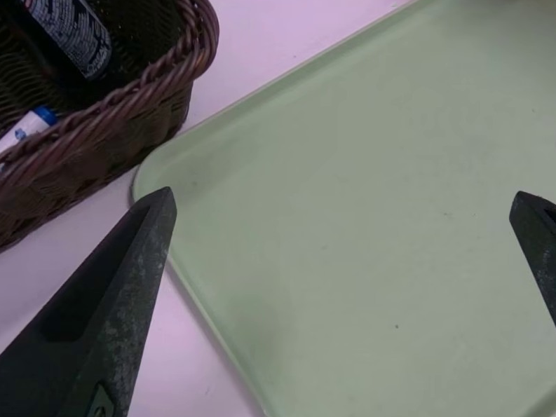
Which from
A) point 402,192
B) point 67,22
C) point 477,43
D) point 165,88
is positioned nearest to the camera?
point 165,88

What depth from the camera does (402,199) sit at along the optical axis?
293mm

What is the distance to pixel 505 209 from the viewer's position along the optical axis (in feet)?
0.934

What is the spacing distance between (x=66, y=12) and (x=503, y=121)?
28.5 centimetres

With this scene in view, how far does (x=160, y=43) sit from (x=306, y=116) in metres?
0.107

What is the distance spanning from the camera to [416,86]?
12.86 inches

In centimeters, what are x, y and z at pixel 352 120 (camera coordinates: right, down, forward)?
(5.3, -6.3, 32.0)

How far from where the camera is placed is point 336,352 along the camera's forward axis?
0.259 meters

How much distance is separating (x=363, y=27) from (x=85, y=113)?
0.217 meters

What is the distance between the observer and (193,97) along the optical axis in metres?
0.340

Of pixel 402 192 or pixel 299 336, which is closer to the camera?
pixel 299 336

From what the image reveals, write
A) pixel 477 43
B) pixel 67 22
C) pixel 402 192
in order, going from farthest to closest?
1. pixel 477 43
2. pixel 402 192
3. pixel 67 22

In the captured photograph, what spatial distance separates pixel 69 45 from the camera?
0.870 feet

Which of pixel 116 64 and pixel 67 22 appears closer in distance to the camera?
pixel 67 22

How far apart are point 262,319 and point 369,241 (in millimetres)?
83

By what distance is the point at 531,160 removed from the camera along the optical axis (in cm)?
29.6

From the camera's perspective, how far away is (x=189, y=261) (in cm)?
28.8

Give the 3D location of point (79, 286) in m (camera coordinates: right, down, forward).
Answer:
(-0.037, 0.015, 0.087)

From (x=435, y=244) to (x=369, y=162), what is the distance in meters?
0.070

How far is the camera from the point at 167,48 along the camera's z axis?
0.286 metres

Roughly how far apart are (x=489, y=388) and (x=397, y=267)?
85 millimetres

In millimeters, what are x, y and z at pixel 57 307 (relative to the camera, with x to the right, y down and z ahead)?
(-39, 18, 82)

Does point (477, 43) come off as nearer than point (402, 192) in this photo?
No
